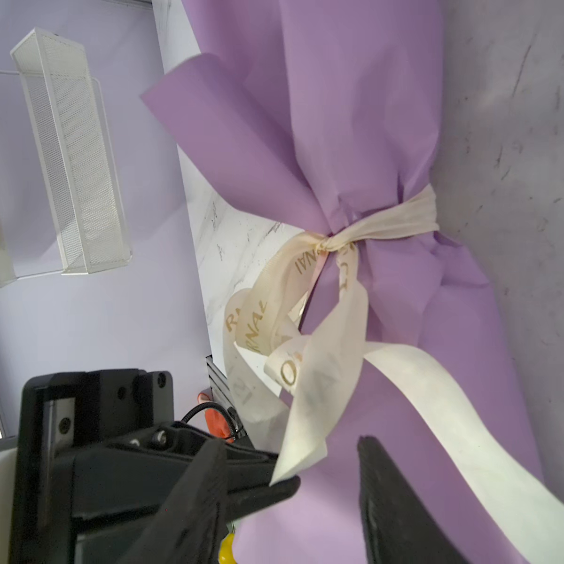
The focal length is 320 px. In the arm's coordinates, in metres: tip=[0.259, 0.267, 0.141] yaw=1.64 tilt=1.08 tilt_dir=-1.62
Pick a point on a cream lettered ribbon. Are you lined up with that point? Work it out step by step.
Cream lettered ribbon: at (393, 222)
Where the gripper would land, going straight down: (342, 425)
Offset right in the image ≈ -0.034 m (measured parallel to the ground, though from here the point appears right of the landing spot)
Offset up in the image ≈ 0.051 m
Image right, in the arm's axes = (cos(yaw), sin(yaw)) = (cos(1.64), sin(1.64)) = (-0.069, 0.998)
Image up, in the arm's axes = (-sin(yaw), cos(yaw)) = (-0.998, -0.069)
Move = offset right × image right + offset up × image up = -0.034 × (-0.069, 0.998) + 0.051 × (-0.998, -0.069) = (-0.049, -0.037) m
Target = tip + move = (0.259, 0.267) + (-0.049, -0.037) = (0.210, 0.230) m
Length of the move = √((-0.049)² + (-0.037)²) = 0.061 m
Lined up (within 0.02 m)? 0.061 ≥ 0.02, so no
